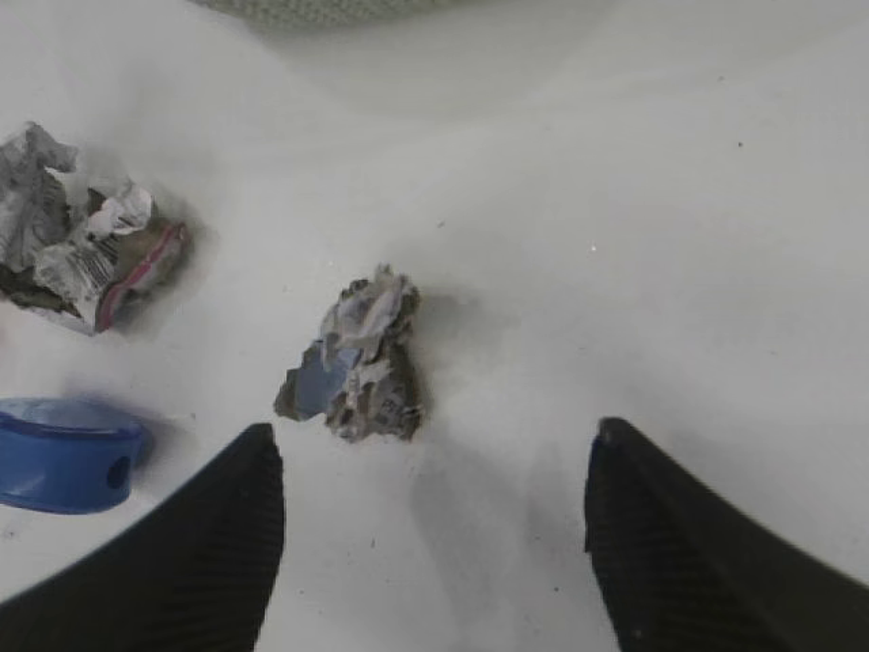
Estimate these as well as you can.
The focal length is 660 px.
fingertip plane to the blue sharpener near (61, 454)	0.02 meters
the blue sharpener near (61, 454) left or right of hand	Left
